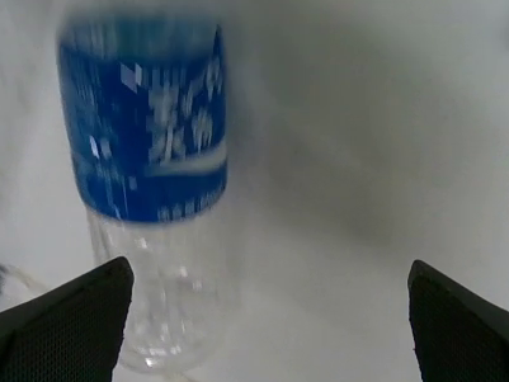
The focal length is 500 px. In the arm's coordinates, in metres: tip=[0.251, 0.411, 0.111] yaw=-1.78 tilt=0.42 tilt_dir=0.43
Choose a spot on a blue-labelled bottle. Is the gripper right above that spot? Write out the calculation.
Blue-labelled bottle: pixel (141, 42)
Spot straight below the gripper: (332, 142)
Offset right in the picture ≈ -0.067 m
Offset up in the picture ≈ 0.050 m
Picture right, in the arm's axes = (cos(yaw), sin(yaw)) = (cos(-1.78), sin(-1.78)) = (-0.208, -0.978)
Picture up, in the arm's axes = (-sin(yaw), cos(yaw)) = (0.978, -0.208)
Move = offset right × picture right + offset up × picture up = -0.067 × (-0.208, -0.978) + 0.050 × (0.978, -0.208) = (0.063, 0.055) m
New position = tip + move = (0.251, 0.411) + (0.063, 0.055) = (0.314, 0.466) m
Length of the move = √(0.063² + 0.055²) = 0.084 m
Lined up (within 0.02 m)? 0.084 ≥ 0.02, so no
